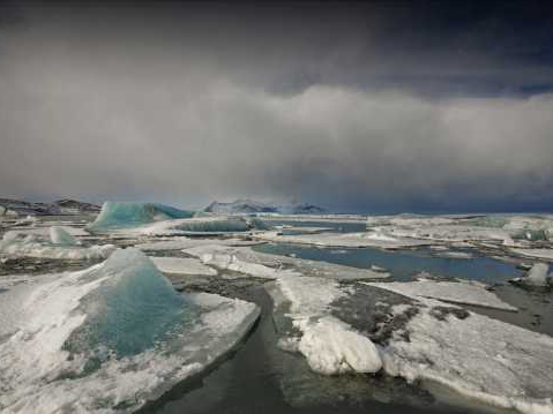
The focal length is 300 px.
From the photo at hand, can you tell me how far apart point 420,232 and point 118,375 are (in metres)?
30.4

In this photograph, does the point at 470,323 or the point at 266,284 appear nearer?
the point at 470,323

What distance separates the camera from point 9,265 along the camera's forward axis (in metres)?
12.2

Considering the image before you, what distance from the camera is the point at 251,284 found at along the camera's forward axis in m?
10.3

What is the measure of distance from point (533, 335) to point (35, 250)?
19.4 metres

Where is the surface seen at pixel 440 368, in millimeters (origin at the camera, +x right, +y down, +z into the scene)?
(2636, 2602, 4782)

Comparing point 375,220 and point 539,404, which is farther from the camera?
point 375,220

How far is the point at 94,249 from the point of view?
14994 mm

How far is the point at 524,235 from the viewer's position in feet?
89.6

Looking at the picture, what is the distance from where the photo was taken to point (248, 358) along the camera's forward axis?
5.35 metres

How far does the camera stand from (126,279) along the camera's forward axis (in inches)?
254

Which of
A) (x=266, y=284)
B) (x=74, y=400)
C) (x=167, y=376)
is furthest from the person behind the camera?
(x=266, y=284)

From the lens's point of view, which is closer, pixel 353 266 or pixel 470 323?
pixel 470 323

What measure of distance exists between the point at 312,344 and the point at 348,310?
2326 millimetres

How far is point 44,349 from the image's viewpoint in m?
4.85

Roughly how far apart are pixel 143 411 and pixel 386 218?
250ft

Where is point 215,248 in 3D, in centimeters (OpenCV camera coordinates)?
(-349, 241, 1739)

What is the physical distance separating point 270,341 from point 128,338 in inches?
101

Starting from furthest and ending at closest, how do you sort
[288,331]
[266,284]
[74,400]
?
[266,284] > [288,331] > [74,400]

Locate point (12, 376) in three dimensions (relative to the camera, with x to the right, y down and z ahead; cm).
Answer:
(-372, 240, 433)

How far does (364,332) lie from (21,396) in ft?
17.8

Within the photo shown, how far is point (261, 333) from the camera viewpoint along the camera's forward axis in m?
6.39

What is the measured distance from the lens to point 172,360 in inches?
196
